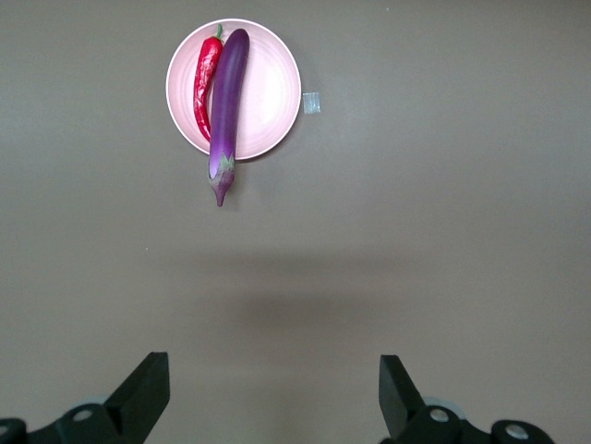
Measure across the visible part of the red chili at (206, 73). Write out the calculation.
True size ≈ 13.1 cm
Endpoints: (199, 129), (212, 37)
Size in pixels = √((212 − 199)² + (129 − 37)²) = 93 px
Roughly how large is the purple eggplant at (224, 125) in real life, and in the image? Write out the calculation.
True size ≈ 23.7 cm
Endpoints: (216, 197), (235, 29)
Size in pixels = √((235 − 216)² + (197 − 29)²) = 169 px
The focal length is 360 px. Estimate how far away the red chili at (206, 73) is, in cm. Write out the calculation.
Distance from the camera = focal length × true size ÷ size in pixels = 360 × 13.1 ÷ 93 = 50.7 cm
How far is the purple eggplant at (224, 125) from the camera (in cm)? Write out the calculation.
Distance from the camera = focal length × true size ÷ size in pixels = 360 × 23.7 ÷ 169 = 50.5 cm
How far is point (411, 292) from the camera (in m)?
0.57
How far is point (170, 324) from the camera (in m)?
0.59
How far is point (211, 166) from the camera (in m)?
0.50
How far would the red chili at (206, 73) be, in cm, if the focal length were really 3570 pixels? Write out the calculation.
Distance from the camera = focal length × true size ÷ size in pixels = 3570 × 13.1 ÷ 93 = 502.9 cm
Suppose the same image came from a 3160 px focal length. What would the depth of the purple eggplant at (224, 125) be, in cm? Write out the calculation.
Distance from the camera = focal length × true size ÷ size in pixels = 3160 × 23.7 ÷ 169 = 443.1 cm
